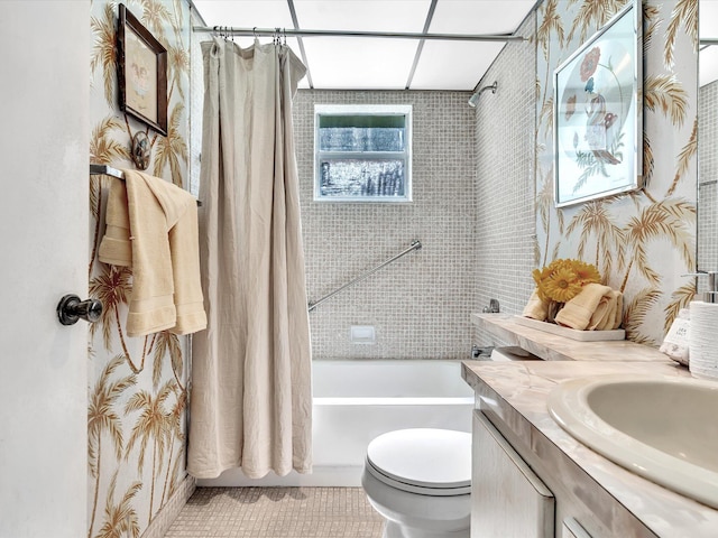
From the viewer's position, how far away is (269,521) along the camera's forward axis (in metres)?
1.63

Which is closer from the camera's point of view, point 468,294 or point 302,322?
point 302,322

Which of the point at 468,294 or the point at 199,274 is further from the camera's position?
the point at 468,294

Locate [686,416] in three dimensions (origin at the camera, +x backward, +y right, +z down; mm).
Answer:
(-627, 515, 232)

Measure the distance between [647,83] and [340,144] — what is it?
6.24ft

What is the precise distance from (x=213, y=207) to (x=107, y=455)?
0.94 meters

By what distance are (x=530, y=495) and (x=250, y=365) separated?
4.30ft

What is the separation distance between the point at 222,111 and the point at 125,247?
31.7 inches

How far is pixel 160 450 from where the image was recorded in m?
1.52

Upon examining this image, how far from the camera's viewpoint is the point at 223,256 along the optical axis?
1.69 m

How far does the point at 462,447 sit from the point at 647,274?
750mm

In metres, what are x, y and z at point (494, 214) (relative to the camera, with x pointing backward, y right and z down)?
(-2.34, 0.79, -0.32)

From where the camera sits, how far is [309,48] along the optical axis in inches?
84.0

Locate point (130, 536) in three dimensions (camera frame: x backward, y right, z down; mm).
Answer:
(-1314, -754, 884)

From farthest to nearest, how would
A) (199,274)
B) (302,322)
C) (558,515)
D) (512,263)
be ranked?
(512,263)
(302,322)
(199,274)
(558,515)

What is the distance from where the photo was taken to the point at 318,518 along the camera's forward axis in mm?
1647

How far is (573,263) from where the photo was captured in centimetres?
128

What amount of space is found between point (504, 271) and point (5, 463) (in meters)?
2.09

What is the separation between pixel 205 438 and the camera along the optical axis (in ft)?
5.47

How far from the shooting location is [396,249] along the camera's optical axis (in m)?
2.67

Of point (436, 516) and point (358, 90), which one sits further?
point (358, 90)

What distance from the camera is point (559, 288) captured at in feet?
4.11

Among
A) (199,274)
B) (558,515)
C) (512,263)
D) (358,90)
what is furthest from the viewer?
(358,90)
